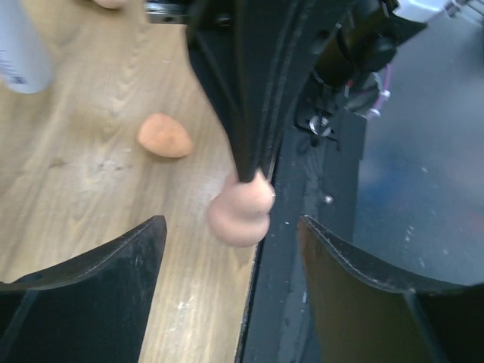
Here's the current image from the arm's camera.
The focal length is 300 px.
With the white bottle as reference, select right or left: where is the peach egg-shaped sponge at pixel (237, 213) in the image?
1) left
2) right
2) right

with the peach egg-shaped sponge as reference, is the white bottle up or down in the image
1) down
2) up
2) up

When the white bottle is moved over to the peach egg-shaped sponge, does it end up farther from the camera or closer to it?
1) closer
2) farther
1) closer

